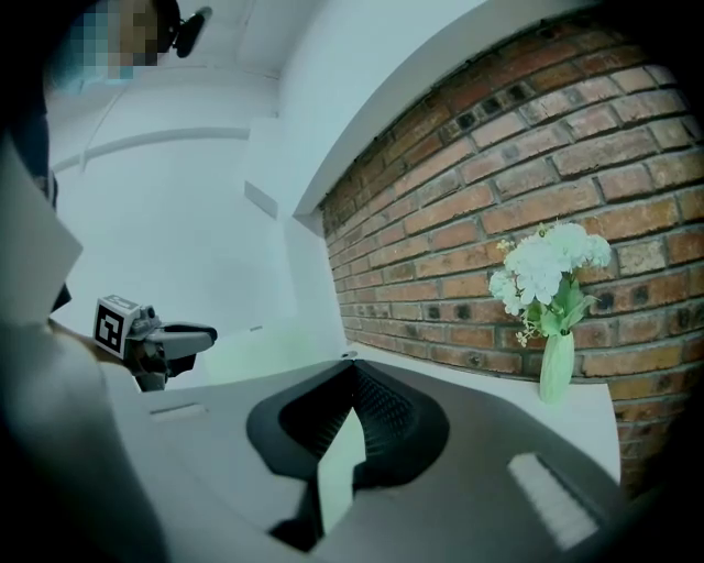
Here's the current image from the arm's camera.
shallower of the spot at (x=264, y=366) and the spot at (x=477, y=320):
The spot at (x=477, y=320).
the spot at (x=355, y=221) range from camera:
60 centimetres.
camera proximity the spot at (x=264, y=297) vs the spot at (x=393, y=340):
The spot at (x=393, y=340).
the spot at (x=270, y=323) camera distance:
73 centimetres.
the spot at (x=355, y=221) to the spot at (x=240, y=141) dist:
95 centimetres.
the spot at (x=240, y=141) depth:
71 centimetres.
